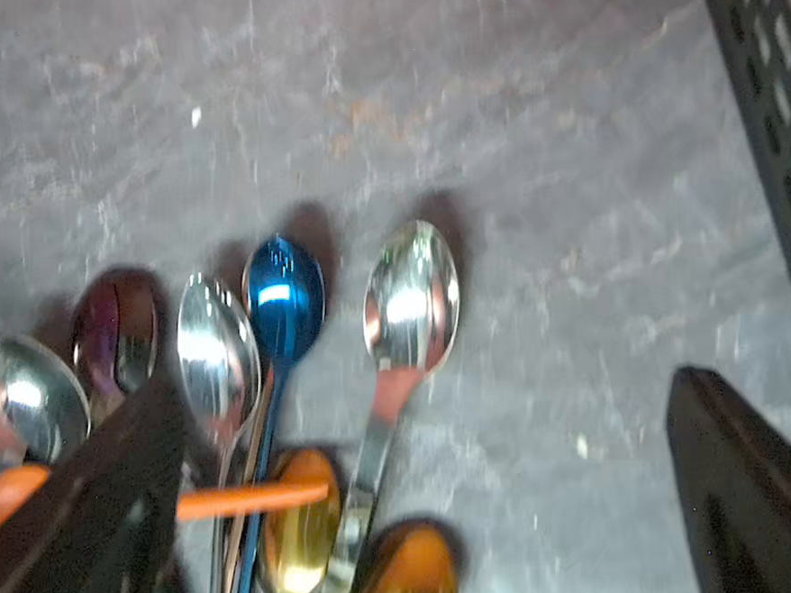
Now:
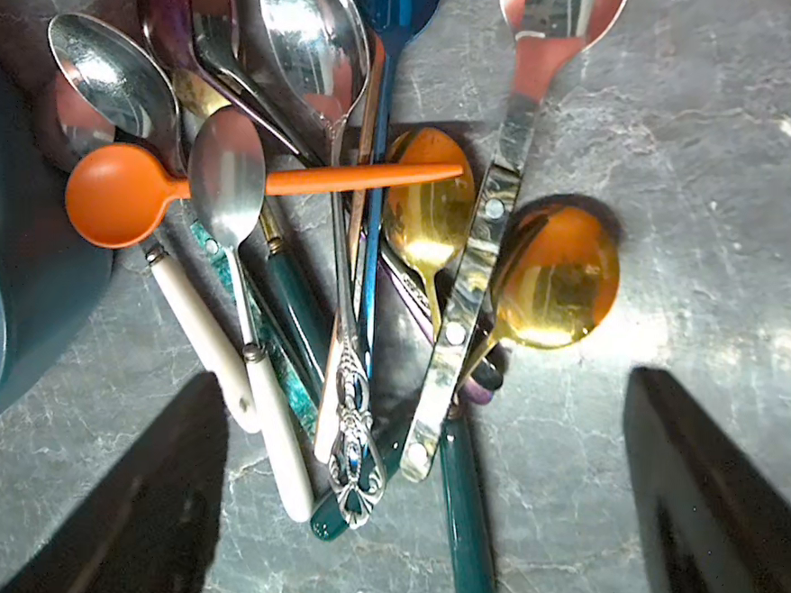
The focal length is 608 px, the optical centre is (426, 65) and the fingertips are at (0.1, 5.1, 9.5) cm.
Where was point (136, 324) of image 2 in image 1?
out of view
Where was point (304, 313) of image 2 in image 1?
out of view
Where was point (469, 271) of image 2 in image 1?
out of view
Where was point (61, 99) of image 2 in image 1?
out of view
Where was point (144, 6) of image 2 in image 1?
[79, 330]
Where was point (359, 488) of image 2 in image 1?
out of view
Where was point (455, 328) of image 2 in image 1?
out of view
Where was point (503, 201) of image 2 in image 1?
[361, 520]
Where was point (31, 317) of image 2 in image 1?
out of view
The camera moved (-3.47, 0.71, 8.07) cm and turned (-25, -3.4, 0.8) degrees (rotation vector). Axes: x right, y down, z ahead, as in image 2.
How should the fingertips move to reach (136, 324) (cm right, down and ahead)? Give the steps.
Same point in image 1: out of view, so can't triangulate
Estimated depth ≈ 29.4 cm
Right of the camera ≈ -14.0 cm
Down from the camera ≈ 11.7 cm
Offset = (right, down, depth) − fingertips = (-14.0, 11.7, 29.4) − (0.1, 5.1, 9.5) = (-14.1, 6.6, 19.9) cm
If I closed now, would that point be between the fingertips? no
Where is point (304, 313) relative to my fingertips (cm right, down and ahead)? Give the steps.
Same point in image 1: out of view, so can't triangulate
Estimated depth ≈ 24.7 cm
Right of the camera ≈ -5.0 cm
Down from the camera ≈ 9.4 cm
Offset = (right, down, depth) − fingertips = (-5.0, 9.4, 24.7) − (0.1, 5.1, 9.5) = (-5.1, 4.3, 15.2) cm
If I closed now, would that point be between the fingertips? no
